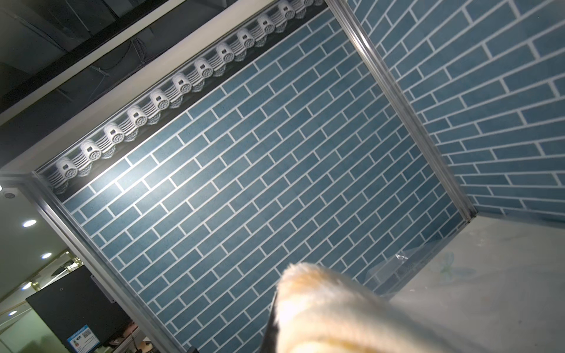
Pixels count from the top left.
Query: What is the depth value of point (474, 302)? (in centimeters)
Result: about 48.2 centimetres
Query: Given point (84, 231) and point (454, 205), return the one farther from the camera.
Result: point (454, 205)
Query: Please report the distance between the lens and point (445, 70). (in centimeters)
Result: about 51.6 centimetres
Query: What is the distance between point (454, 205) and point (254, 323), measured point to point? (in centimeters)
Result: about 80.8 centimetres
Query: How far does point (442, 116) lie from the point of view of this shot? (in centimeters)
Result: about 60.2 centimetres
Query: Please determine how far apart point (445, 70) and point (474, 302) are. (in centimeters)
Result: about 54.9 centimetres
